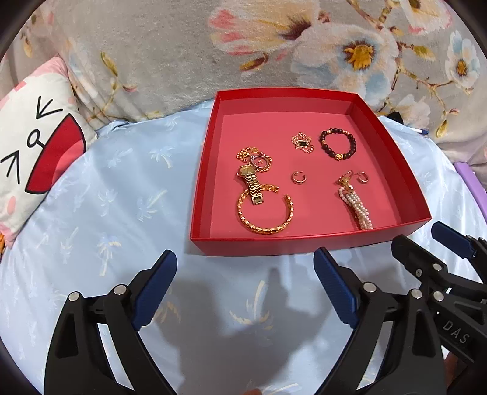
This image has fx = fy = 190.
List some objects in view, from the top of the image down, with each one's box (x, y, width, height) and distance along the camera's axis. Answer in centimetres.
- red box: [190, 88, 241, 168]; 27.5 cm
- dark bead bracelet: [319, 128, 37, 33]; 22.7 cm
- gold wristwatch: [238, 164, 25, 41]; 21.2 cm
- pearl bracelet: [338, 171, 35, 59]; 19.4 cm
- gold hoop earring: [356, 172, 13, 12]; 21.3 cm
- gold bangle: [237, 184, 57, 51]; 18.2 cm

